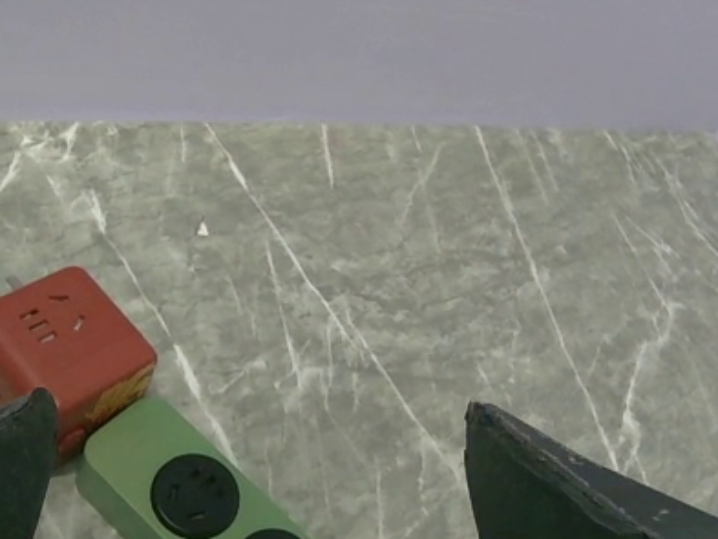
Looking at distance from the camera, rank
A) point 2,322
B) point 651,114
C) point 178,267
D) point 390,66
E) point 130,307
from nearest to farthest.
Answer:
point 2,322, point 130,307, point 178,267, point 390,66, point 651,114

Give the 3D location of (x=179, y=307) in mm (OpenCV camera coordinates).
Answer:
(-95, 20, 373)

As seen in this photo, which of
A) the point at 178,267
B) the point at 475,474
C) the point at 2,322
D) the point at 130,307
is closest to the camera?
the point at 475,474

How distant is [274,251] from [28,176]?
0.478 ft

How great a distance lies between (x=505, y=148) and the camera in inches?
24.04

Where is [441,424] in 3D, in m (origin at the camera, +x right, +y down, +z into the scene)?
(0.045, 0.086, 0.398)

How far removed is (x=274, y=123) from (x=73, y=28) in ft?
0.512

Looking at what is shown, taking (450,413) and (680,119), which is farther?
(680,119)

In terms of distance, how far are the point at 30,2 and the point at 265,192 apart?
0.557 feet

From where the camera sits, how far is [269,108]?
0.499 meters

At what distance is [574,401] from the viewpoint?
45.5 centimetres

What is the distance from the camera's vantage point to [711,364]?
540 millimetres

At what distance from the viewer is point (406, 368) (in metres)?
0.414

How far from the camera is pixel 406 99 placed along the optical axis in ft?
1.825

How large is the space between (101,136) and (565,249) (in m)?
0.342

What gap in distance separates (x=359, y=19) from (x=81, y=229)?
0.225 m

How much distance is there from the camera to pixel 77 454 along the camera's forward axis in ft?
0.959

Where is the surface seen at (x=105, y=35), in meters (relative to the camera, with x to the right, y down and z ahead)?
(-0.143, -0.131, 0.400)

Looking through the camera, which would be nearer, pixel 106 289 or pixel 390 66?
pixel 106 289

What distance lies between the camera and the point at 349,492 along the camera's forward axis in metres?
0.346

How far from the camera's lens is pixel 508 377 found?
0.444m

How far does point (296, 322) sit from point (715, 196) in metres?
0.494

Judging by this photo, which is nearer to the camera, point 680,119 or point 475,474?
point 475,474
